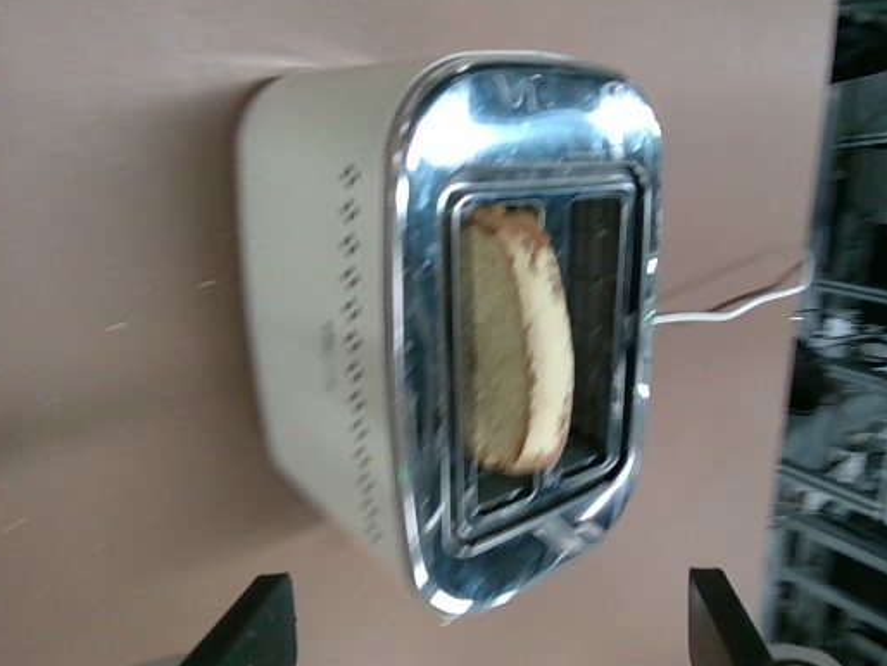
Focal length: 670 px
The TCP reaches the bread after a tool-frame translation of 0.2 inches to the right, 2.1 inches up and 3.3 inches forward.
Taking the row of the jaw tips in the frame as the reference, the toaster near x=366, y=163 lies above it.
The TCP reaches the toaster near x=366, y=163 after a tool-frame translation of 2.0 inches to the left, 4.5 inches up and 3.7 inches forward.
